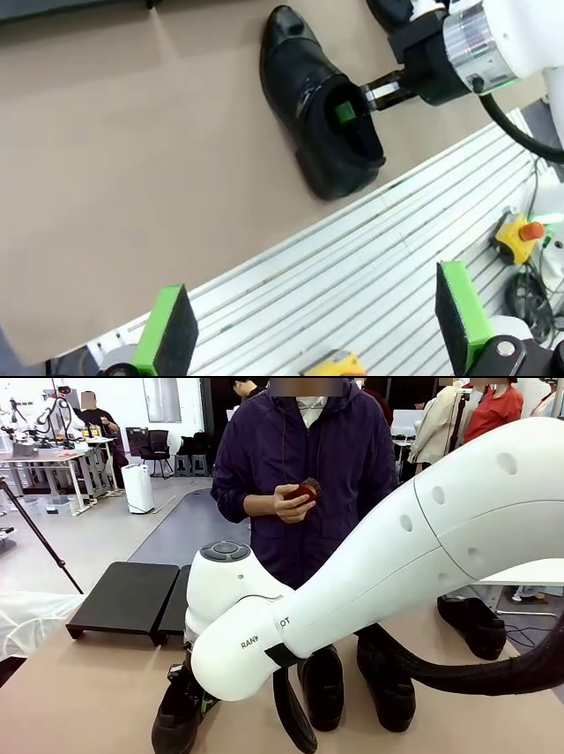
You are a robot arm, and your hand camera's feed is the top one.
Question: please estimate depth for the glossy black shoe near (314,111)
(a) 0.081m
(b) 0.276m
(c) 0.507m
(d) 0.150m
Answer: c

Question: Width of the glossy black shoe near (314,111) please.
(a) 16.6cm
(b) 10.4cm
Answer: b

